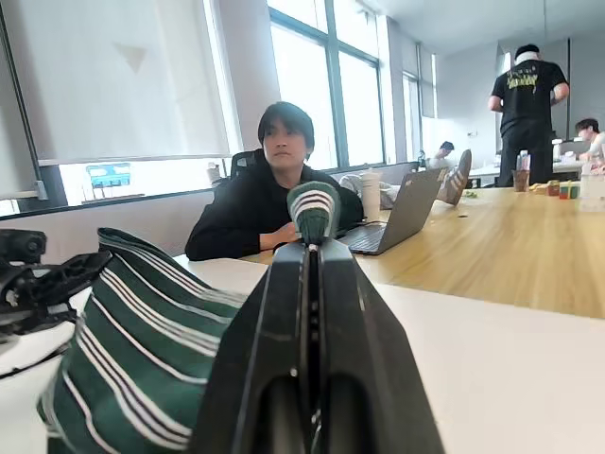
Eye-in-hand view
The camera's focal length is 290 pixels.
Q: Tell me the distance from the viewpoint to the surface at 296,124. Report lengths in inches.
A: approximately 36 in
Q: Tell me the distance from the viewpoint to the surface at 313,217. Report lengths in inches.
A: approximately 4 in
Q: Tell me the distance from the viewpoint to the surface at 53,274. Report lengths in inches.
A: approximately 10 in
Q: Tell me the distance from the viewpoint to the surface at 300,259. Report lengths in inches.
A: approximately 3 in
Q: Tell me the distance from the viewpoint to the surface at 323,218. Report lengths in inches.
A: approximately 4 in
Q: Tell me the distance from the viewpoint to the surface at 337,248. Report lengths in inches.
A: approximately 3 in
